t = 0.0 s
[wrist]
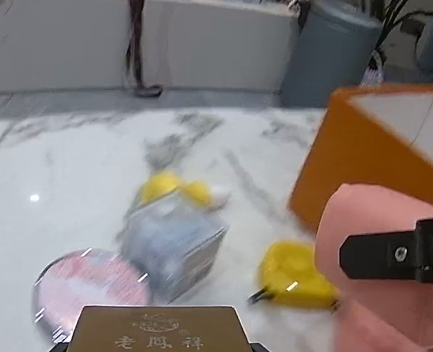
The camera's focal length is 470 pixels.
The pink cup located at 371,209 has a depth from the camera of 19 cm.
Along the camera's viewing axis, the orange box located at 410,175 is 30 cm out.
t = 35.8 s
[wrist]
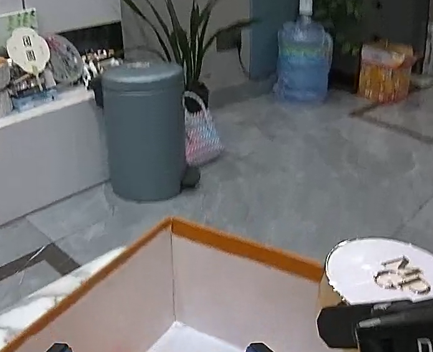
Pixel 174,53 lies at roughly 166 cm from the camera.
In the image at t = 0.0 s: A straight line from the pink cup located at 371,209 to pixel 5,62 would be 122 cm long.
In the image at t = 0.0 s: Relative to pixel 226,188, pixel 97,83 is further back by 97 cm.
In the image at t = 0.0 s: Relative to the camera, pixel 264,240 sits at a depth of 36 cm.
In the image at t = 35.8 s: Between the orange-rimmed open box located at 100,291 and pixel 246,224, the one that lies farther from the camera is pixel 246,224.
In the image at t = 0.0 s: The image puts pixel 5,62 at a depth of 117 cm.
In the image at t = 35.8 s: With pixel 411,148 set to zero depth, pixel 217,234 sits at -149 cm.
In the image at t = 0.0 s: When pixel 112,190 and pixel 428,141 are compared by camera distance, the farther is pixel 428,141.
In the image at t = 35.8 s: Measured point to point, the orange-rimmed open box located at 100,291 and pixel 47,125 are 110 cm apart.
